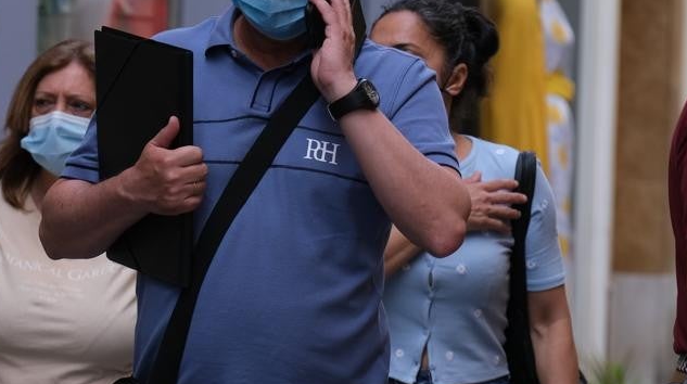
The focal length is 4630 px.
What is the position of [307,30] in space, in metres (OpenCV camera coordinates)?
(-0.06, -0.29, 8.40)

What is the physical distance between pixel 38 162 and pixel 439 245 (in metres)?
2.72

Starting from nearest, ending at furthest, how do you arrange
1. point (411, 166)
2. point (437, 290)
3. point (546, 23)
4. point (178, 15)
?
point (411, 166)
point (437, 290)
point (178, 15)
point (546, 23)

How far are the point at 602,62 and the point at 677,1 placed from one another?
301 centimetres

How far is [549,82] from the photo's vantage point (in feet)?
77.0

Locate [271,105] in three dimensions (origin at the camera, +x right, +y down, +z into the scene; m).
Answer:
(-0.13, -0.16, 8.40)

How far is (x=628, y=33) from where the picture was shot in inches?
1190

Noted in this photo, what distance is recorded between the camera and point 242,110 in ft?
27.5

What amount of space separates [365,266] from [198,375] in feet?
1.19

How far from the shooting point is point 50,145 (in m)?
10.6

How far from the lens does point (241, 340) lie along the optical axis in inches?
323

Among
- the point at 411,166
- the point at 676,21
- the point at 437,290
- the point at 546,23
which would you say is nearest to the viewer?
the point at 411,166

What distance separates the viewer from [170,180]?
8089 mm

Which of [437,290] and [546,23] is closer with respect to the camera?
[437,290]

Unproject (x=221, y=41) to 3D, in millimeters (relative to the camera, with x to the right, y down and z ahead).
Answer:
(-225, -278, 8566)

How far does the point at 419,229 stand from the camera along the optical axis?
8.09 metres

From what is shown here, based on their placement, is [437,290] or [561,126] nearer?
[437,290]

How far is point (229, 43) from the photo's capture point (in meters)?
8.55

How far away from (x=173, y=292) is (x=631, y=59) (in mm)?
21978

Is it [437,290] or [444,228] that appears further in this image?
[437,290]

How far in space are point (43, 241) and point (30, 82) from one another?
222 centimetres

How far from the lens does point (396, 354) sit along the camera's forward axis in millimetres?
10383

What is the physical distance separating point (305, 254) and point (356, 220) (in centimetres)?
16
